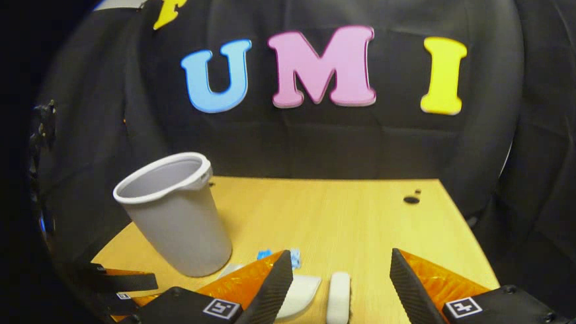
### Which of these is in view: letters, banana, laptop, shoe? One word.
Letters

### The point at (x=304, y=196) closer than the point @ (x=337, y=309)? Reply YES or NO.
NO

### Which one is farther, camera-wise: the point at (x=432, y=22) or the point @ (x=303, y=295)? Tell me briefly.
The point at (x=432, y=22) is the more distant one.

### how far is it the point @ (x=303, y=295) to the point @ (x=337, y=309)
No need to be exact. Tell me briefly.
Roughly 0.07 m in a straight line.

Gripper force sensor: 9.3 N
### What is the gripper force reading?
The gripper force reading is 9.3 N.

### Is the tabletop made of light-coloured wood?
Yes, the tabletop looks like light-coloured wood.

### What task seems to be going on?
Tidying up a tabletop

